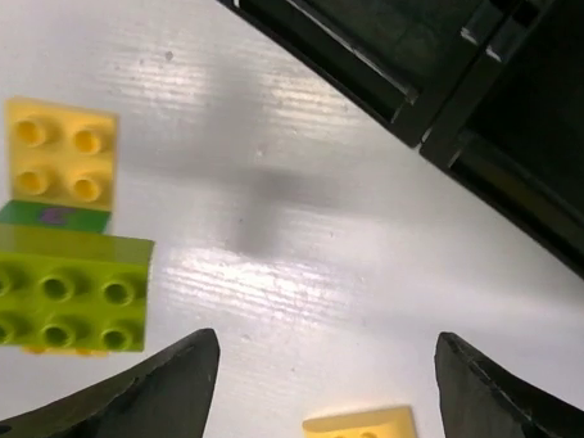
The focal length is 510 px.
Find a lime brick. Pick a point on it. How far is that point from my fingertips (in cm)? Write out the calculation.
Where the fingertips would meet: pixel (324, 342), depth ≈ 14.9 cm
Lime brick: pixel (3, 283), depth ≈ 13.3 cm
Forward = object depth − fingertip depth = 13.3 − 14.9 = -1.6 cm
Right of the fingertips ≈ -8.5 cm
Down from the fingertips ≈ -1.8 cm
Distance = √(forward² + right² + down²) = √((-1.6)² + (-8.5)² + (-1.8)²) = 8.8 cm
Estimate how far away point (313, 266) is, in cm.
27.7
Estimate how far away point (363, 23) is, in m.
0.246
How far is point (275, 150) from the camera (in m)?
0.268
